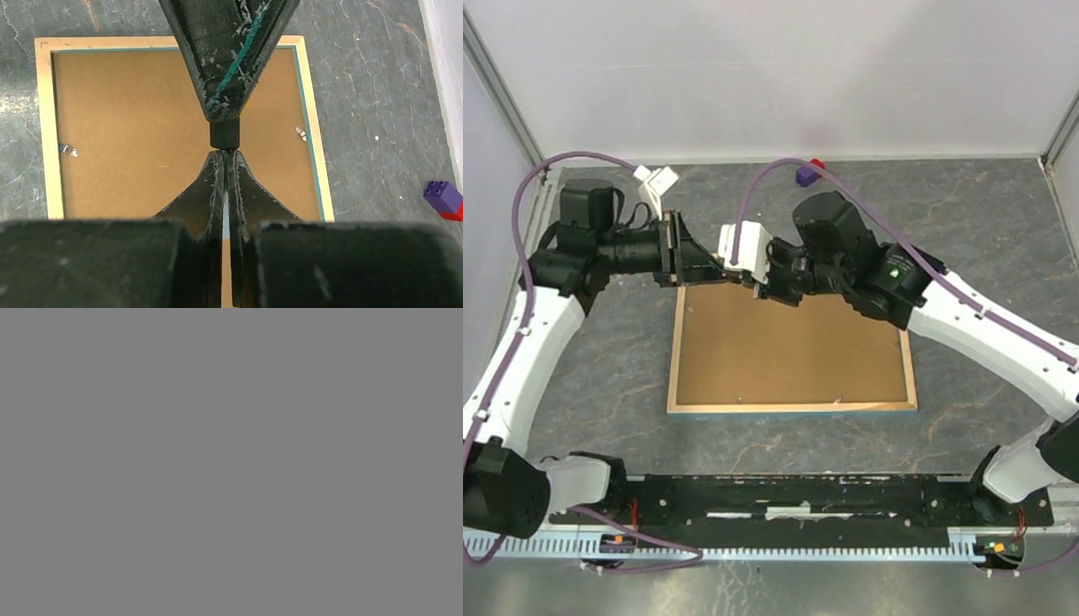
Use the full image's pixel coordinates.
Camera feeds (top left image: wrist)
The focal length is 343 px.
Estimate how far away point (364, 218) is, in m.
0.492
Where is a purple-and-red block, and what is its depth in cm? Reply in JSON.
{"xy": [446, 200], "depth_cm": 51.1}
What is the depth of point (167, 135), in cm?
40.2
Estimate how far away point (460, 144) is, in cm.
57.6
